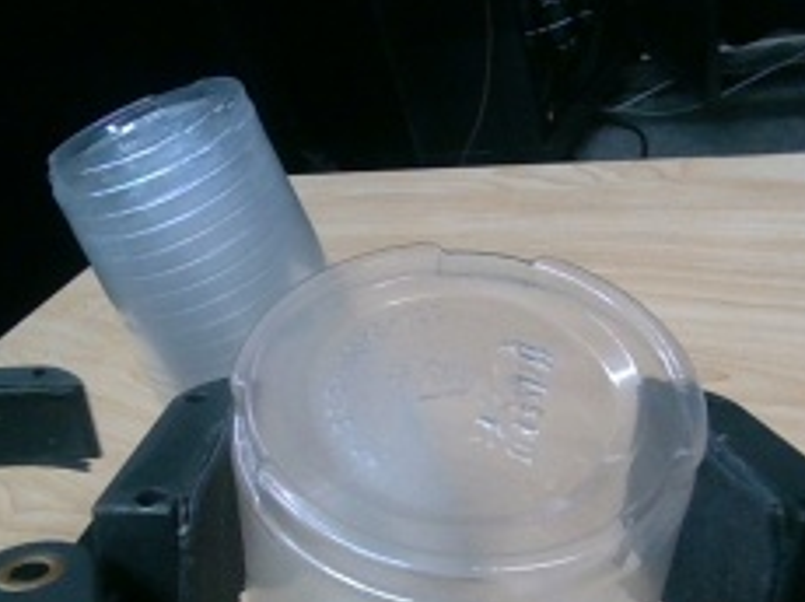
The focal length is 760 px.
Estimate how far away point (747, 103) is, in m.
1.714
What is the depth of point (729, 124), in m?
1.670
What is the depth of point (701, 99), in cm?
174.2
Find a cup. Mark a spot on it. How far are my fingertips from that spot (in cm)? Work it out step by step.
Where the fingertips would meet: at (430, 446), depth ≈ 11.2 cm
Cup: at (173, 194), depth ≈ 16.3 cm
Ahead = object depth − fingertip depth = 16.3 − 11.2 = 5.1 cm
Right of the fingertips ≈ -5.1 cm
Down from the fingertips ≈ -5.1 cm
Total distance = √(ahead² + right² + down²) = √(5.1² + (-5.1)² + (-5.1)²) = 8.8 cm
